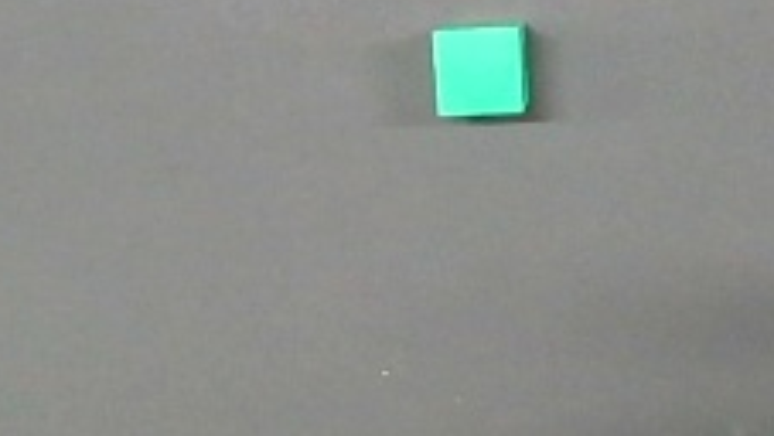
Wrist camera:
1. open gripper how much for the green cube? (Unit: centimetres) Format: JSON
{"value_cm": 3.8}
